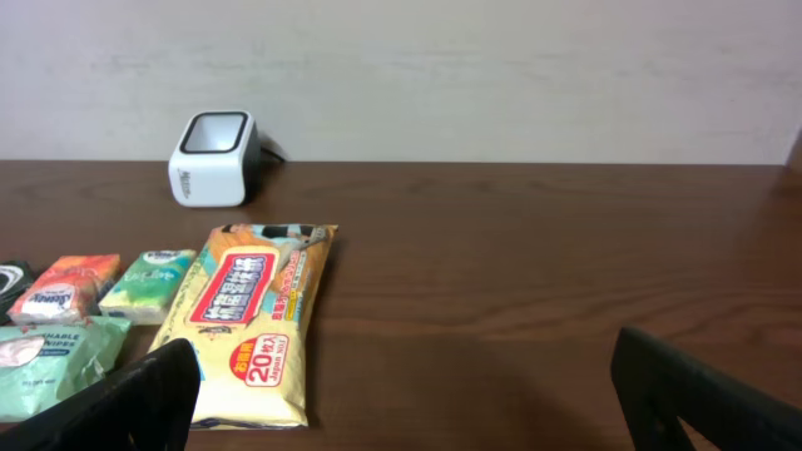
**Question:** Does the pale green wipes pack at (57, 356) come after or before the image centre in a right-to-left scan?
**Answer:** after

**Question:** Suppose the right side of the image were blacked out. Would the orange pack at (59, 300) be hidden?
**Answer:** no

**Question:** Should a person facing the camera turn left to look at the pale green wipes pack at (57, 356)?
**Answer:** no

